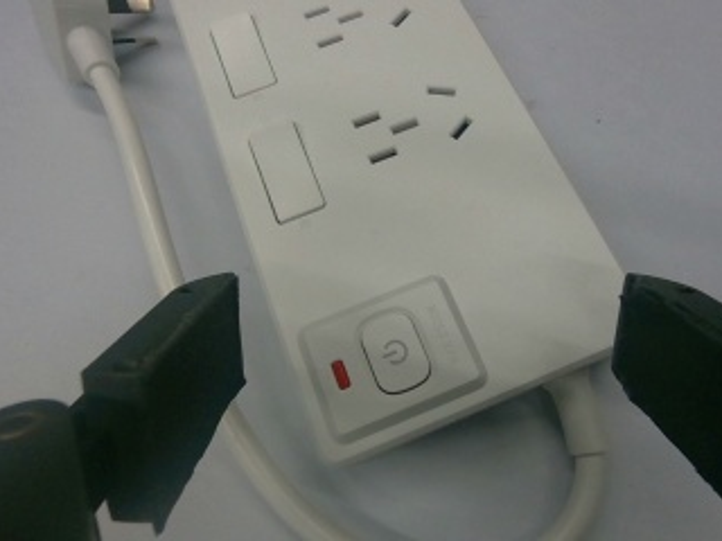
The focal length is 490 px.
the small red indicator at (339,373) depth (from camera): 11 cm
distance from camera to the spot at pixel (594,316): 11 cm
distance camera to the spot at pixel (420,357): 11 cm
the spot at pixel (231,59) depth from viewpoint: 15 cm
